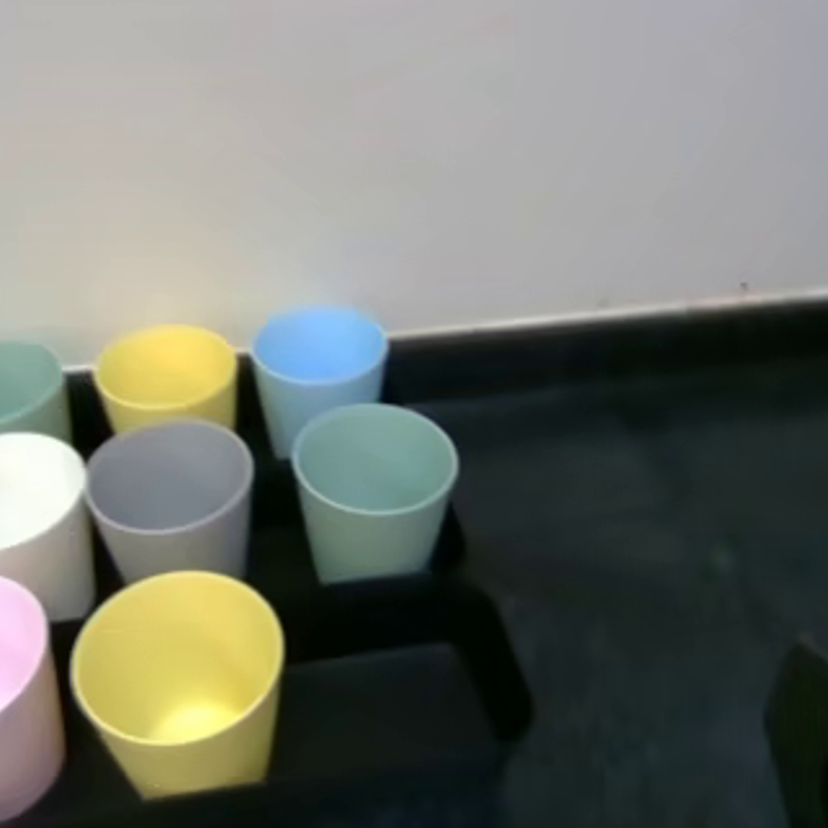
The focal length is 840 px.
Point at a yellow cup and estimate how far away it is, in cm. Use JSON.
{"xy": [176, 685], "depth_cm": 35.2}
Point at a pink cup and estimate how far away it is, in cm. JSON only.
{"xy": [16, 711], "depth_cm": 29.2}
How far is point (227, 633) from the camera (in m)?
0.340
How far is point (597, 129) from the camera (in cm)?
46.6
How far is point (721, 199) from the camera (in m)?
0.506
